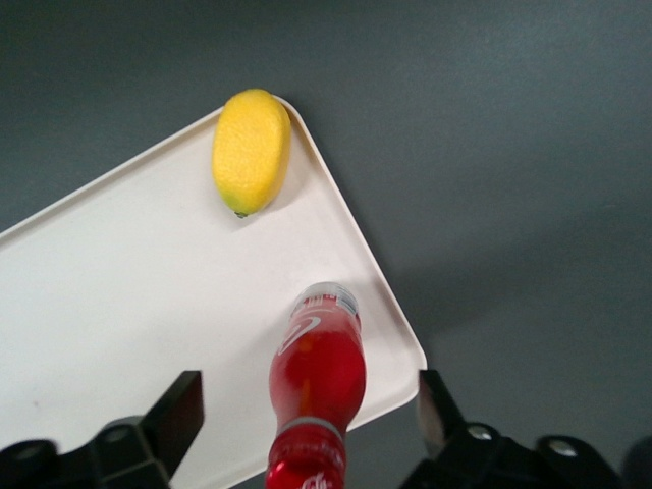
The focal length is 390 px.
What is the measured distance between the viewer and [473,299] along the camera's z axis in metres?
0.306

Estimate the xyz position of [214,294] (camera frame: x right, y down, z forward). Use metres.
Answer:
(-0.089, 0.038, 0.302)

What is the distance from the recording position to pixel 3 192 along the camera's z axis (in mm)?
291

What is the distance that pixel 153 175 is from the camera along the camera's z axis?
0.953 ft

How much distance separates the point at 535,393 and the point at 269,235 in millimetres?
249

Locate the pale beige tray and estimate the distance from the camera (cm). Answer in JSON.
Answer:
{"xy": [123, 286], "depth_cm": 30.1}

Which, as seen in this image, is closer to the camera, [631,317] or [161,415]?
[161,415]

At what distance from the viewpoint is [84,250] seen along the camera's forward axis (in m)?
0.297

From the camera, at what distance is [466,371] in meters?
0.314

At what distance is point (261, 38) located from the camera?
0.279 meters

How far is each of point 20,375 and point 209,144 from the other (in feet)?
0.782

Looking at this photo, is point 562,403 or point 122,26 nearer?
point 122,26

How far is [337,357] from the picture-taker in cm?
17.5

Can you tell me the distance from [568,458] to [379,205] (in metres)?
0.225

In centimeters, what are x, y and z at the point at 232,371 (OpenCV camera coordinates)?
(-7.7, 10.0, 31.0)

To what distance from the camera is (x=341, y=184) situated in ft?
0.962

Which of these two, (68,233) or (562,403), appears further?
(562,403)

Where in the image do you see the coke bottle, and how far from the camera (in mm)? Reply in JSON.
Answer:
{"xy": [317, 368], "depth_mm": 167}

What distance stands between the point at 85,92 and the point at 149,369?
21.5 cm
